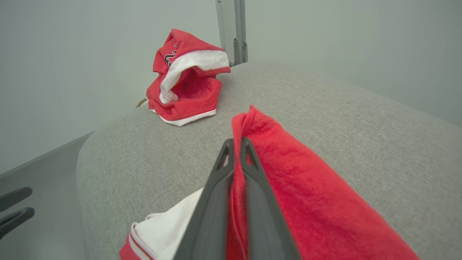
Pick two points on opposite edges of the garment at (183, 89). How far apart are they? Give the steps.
True span ≈ 14.6 cm
Edges: (171, 124), (201, 40)
Span in pixels = √((201 − 171)² + (124 − 40)²) = 89 px
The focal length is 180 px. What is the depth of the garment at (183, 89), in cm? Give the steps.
Depth = focal length × true span ÷ span in pixels = 180 × 14.6 ÷ 89 = 29.5 cm
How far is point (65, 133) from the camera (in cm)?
69.6
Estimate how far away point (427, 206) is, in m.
0.16
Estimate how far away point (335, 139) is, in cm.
23.0
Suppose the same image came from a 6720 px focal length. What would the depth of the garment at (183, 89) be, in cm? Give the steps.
Depth = focal length × true span ÷ span in pixels = 6720 × 14.6 ÷ 89 = 1102.4 cm
